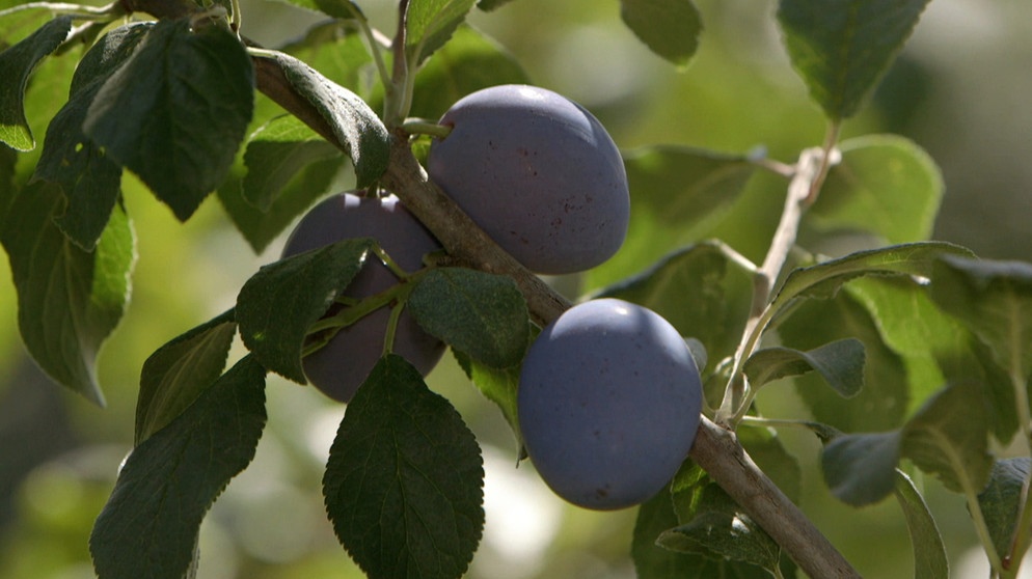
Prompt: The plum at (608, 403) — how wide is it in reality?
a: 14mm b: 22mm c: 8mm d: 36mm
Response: d

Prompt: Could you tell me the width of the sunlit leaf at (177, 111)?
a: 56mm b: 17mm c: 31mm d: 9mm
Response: c

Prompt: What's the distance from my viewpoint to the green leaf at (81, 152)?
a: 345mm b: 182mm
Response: a

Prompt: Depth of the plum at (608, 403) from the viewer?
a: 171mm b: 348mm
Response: b

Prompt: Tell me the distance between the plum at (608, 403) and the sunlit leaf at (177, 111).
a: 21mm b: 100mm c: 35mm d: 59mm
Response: b

